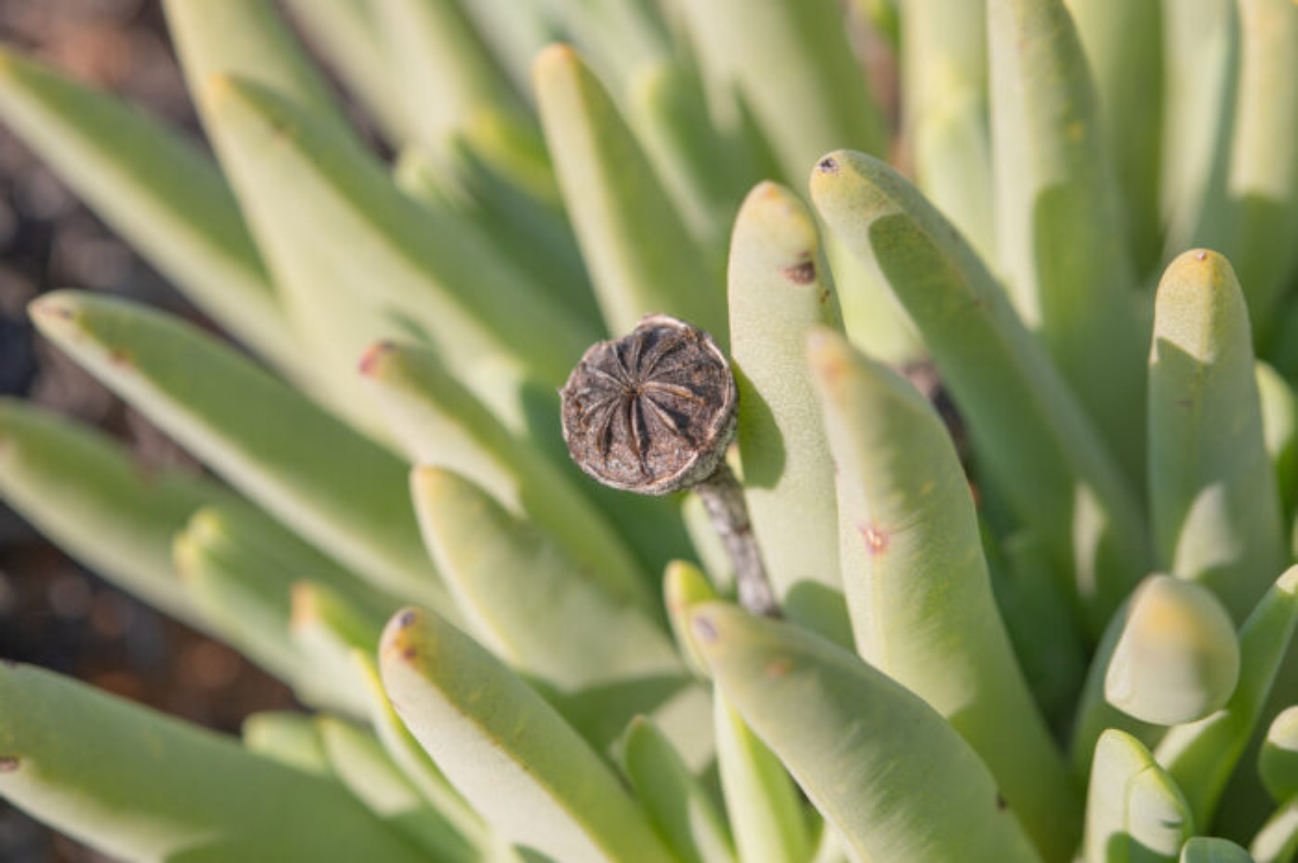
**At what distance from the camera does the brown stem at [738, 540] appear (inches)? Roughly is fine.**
The depth is 7 inches.

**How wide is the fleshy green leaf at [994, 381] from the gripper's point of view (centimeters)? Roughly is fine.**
Probably around 1 centimeter.

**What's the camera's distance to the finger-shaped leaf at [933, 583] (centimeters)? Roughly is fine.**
I'd say 16 centimeters.

